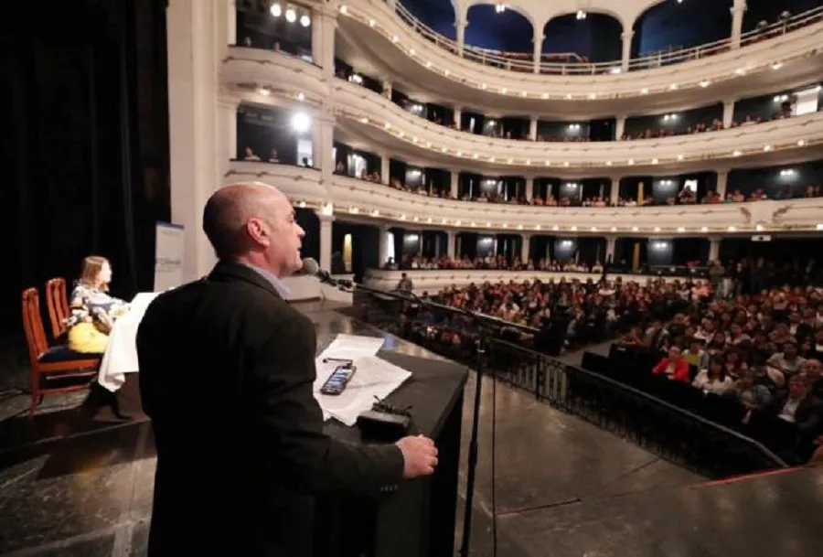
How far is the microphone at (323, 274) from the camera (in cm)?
193.5
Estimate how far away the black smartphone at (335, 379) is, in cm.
132.0
